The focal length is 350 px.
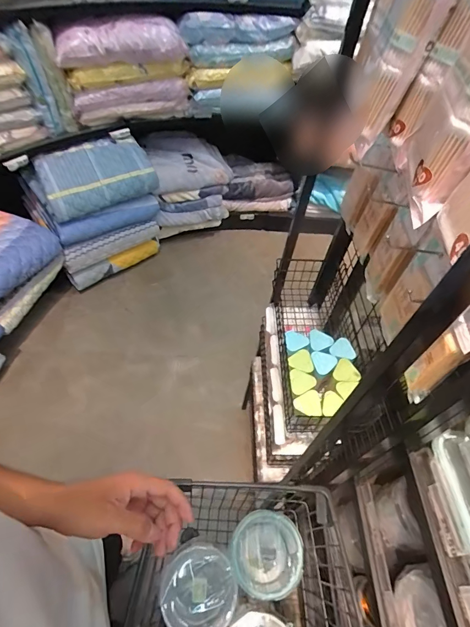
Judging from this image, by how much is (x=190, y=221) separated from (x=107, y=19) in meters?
0.966

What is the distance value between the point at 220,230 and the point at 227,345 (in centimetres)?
76.3

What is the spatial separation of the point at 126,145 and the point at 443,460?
165.7 cm

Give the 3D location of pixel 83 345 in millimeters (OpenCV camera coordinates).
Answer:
(-717, 150, 1645)

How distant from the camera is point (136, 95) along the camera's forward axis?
1.499 m

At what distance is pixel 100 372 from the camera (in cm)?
157.1

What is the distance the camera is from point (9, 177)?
138.7 centimetres

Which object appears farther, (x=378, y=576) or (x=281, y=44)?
(x=281, y=44)

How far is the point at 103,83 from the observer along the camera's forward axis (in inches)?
54.83

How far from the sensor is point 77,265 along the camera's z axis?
1713 millimetres

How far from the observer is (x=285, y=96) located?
1.689 metres

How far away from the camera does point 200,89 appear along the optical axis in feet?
5.082

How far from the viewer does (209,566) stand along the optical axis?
77.8 centimetres

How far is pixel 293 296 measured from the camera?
35.56 inches

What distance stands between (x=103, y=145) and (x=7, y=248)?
1.992 feet

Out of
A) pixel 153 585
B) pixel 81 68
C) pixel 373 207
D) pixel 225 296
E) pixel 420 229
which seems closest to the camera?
pixel 420 229

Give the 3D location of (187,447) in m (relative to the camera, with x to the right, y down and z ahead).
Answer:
(-0.199, 0.559, 1.457)

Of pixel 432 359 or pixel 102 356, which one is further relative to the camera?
pixel 102 356

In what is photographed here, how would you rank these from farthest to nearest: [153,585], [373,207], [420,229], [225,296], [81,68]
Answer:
[225,296], [81,68], [153,585], [373,207], [420,229]

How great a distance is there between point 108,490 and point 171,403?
121.2 cm

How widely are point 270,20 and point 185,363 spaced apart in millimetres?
1500

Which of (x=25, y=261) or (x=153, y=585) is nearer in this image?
(x=153, y=585)

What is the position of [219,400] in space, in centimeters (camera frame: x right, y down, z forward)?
(-7.0, 38.9, 155.2)
